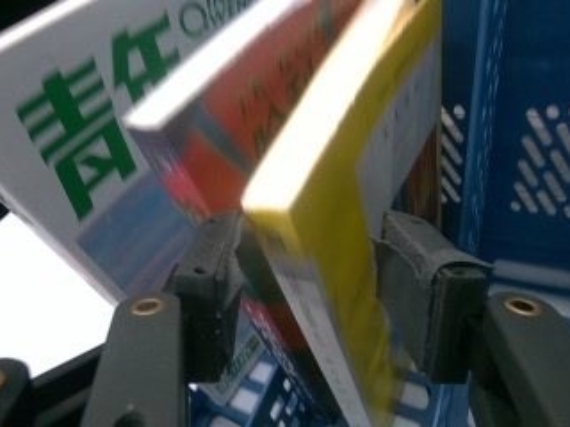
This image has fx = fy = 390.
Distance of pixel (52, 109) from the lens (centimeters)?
Its depth is about 14.9 cm.
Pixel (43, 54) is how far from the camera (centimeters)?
It's about 14.2 cm away.
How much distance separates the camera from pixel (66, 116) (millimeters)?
Its depth is about 154 mm.
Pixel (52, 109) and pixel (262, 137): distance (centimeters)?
Looks like 8.6 cm.
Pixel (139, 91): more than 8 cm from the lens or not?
Yes.
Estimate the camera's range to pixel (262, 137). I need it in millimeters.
Somewhere near 133 mm.
